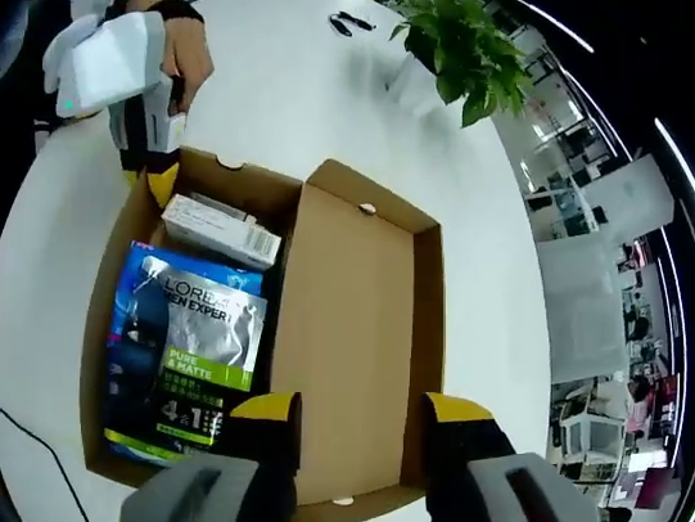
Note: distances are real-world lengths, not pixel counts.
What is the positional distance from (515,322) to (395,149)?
0.459m

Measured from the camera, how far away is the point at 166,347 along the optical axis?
17.3 centimetres

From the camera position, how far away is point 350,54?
0.573 meters

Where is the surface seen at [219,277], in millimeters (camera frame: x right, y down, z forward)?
(-113, 13, 220)

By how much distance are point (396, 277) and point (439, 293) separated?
0.051 meters

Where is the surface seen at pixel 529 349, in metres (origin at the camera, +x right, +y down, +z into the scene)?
(0.449, 0.210, 0.531)

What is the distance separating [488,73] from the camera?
0.381 meters

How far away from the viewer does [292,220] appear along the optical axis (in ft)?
0.812

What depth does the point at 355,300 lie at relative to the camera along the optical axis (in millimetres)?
251

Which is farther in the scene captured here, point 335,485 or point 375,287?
point 375,287

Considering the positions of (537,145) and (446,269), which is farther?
(537,145)

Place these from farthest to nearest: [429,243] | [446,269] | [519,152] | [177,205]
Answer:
[519,152] → [446,269] → [429,243] → [177,205]

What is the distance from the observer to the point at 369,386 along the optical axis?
0.233 meters

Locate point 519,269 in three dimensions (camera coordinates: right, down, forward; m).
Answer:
(0.446, 0.017, 0.603)

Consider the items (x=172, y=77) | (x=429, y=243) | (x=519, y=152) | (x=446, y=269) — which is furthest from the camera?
(x=519, y=152)

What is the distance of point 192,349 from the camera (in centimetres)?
18.3

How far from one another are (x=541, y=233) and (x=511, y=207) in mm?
2848

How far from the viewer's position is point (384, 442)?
223 millimetres

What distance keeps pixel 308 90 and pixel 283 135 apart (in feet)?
0.491

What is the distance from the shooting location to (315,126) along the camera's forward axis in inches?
16.27

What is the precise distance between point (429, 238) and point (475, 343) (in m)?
0.251

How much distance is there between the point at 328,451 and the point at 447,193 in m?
0.511

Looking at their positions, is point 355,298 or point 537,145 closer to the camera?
point 355,298
